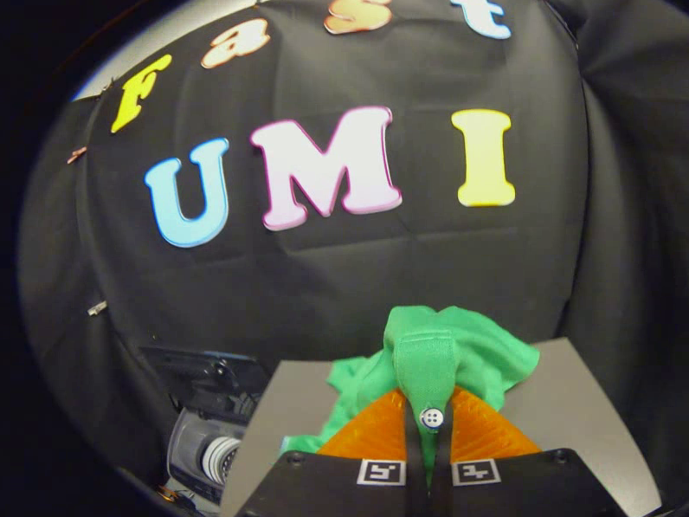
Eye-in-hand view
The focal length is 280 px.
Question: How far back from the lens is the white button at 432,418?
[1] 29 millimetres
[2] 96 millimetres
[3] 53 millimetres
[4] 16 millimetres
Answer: [2]

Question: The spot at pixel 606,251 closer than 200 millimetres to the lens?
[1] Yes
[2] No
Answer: [2]

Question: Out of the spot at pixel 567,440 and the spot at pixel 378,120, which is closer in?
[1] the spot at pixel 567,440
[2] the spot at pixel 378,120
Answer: [1]

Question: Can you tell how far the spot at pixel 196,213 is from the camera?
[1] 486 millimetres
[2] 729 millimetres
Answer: [2]

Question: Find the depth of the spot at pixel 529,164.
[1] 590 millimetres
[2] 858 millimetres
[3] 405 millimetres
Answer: [1]

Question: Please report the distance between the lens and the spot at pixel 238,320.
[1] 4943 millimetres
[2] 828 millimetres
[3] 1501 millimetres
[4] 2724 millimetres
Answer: [2]

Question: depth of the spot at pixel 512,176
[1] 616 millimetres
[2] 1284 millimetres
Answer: [1]

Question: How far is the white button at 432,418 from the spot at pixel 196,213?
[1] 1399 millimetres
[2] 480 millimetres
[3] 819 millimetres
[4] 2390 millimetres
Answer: [3]

